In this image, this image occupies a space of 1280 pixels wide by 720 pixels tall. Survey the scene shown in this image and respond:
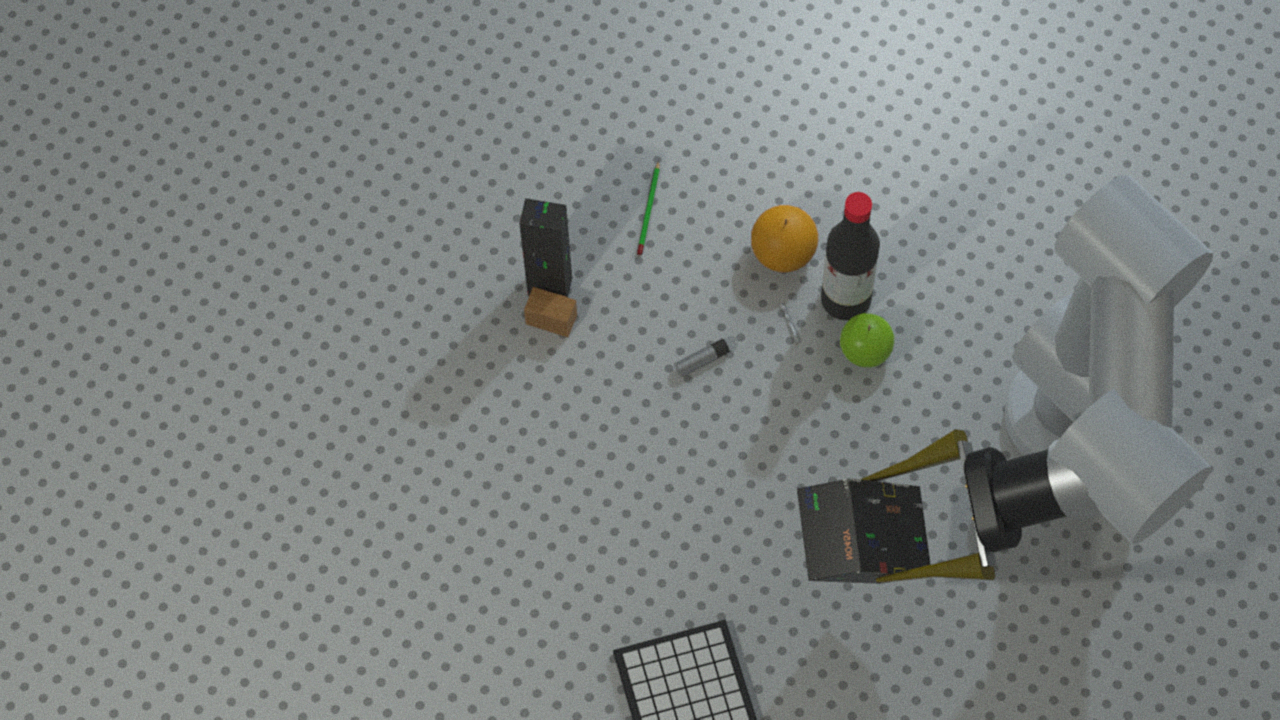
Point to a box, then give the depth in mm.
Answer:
[862, 530], 2649 mm

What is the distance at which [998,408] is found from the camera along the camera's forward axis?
2.976 meters

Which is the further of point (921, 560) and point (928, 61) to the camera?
point (928, 61)

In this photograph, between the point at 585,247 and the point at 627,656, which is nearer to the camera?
the point at 627,656

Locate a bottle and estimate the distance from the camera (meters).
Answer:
[850, 261], 2.897 meters

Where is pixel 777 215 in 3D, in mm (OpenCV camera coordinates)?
(160, -168, 3006)

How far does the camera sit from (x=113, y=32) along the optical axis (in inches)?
126.36

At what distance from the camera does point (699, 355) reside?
2990 mm

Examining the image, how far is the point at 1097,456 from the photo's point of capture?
2.530m

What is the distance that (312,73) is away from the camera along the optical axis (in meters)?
3.181

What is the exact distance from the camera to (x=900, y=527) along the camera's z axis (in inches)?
107.24

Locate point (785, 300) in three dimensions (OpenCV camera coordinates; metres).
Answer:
(0.171, -0.070, 3.039)

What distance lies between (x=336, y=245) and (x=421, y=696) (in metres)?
0.574

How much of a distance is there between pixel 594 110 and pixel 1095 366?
2.715 ft

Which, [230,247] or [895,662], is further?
[230,247]

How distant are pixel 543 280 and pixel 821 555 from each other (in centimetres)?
54.1

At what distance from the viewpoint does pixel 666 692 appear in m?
2.822

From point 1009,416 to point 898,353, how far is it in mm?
156

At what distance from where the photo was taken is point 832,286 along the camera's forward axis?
2.965 metres
